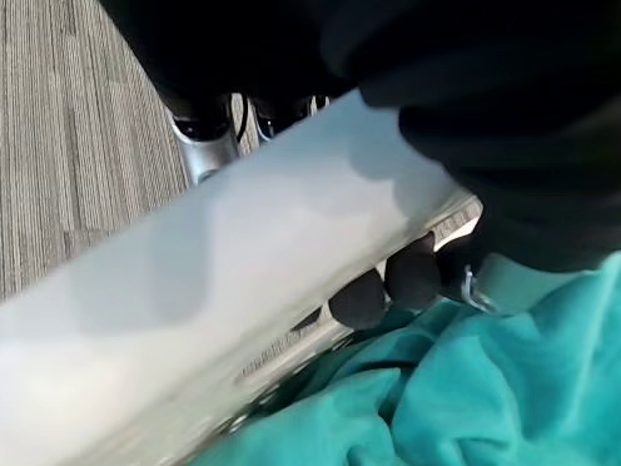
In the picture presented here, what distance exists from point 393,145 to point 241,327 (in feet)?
0.149

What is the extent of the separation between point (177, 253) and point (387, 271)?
6.6cm

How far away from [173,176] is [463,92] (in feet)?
2.318

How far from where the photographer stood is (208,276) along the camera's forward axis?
69 mm

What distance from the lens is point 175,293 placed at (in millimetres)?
68

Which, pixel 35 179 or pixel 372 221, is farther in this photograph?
pixel 35 179

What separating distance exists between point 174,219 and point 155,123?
738 millimetres

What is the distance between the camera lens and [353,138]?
7.4 cm

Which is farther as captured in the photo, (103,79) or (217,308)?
(103,79)

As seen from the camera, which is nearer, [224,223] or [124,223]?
[224,223]

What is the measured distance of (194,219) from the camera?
68 mm

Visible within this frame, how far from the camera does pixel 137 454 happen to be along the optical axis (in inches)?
3.71

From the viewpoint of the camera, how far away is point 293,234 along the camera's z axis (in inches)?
2.88

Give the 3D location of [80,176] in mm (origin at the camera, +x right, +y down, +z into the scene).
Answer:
(-358, -88, 638)

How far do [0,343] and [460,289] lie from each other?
0.350ft

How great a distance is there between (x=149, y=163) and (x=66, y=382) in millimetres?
691

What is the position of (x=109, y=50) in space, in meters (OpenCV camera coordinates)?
(-0.360, -0.326, 0.748)

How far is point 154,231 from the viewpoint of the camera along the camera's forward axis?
0.219ft

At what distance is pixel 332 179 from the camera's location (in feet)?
0.243

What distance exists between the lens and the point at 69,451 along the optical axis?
67 millimetres

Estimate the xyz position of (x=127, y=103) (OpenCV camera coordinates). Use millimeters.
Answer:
(-322, -227, 724)
